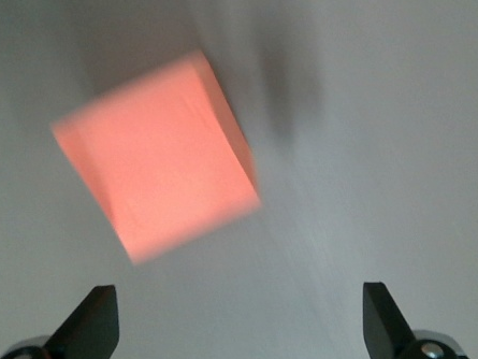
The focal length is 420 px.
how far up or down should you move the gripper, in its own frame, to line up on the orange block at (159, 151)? up by 5.4 centimeters
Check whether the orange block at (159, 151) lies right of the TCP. nope
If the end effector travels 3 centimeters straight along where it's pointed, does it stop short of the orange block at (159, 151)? nope
